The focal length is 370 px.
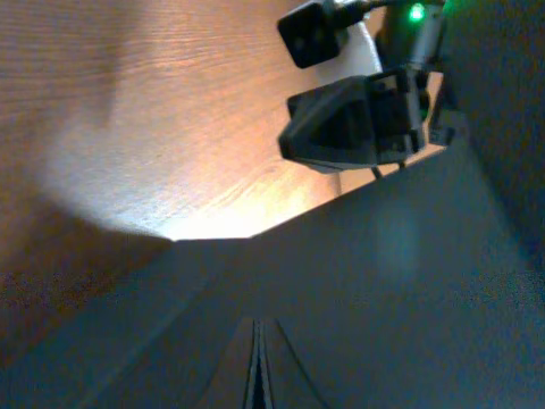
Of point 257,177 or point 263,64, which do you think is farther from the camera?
point 263,64

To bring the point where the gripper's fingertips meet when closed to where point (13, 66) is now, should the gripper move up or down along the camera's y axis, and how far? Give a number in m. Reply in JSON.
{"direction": "up", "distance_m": 0.118}

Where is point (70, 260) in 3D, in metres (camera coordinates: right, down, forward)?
(-0.139, 0.039, 0.248)

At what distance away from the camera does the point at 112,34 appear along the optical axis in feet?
0.948

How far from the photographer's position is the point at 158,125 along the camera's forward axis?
33.5 centimetres

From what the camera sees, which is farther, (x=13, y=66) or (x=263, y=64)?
(x=263, y=64)

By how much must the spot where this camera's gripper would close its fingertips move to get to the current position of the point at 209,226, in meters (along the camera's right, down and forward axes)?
(-0.066, -0.009, 0.311)

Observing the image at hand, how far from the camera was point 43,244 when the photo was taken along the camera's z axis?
23.1 cm

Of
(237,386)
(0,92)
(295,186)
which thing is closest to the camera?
(237,386)

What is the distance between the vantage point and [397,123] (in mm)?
268

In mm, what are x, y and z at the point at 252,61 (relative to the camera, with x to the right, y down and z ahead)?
(-29, -202, 521)

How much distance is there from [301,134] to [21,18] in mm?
189

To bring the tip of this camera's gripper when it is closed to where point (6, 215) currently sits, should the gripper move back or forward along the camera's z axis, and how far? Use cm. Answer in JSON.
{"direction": "forward", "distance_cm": 11.5}

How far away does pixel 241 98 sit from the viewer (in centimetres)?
48.5

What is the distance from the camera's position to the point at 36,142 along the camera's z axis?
8.99 inches

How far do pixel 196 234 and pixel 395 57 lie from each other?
9.87 inches

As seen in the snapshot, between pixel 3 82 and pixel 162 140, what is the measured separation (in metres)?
0.140

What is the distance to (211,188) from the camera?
0.414 meters

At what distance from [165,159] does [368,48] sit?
7.81 inches

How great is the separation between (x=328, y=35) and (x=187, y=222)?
0.214 metres

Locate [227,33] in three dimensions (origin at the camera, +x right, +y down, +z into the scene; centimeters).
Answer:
(-5.6, -21.2, 45.5)

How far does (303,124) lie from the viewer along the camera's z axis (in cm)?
24.0

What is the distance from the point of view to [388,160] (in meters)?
0.275

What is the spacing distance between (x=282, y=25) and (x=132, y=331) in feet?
0.771

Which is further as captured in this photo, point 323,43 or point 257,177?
point 257,177

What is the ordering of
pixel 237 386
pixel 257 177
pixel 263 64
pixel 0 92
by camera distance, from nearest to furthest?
pixel 237 386 → pixel 0 92 → pixel 257 177 → pixel 263 64

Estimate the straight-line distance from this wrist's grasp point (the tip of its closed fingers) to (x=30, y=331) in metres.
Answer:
0.197
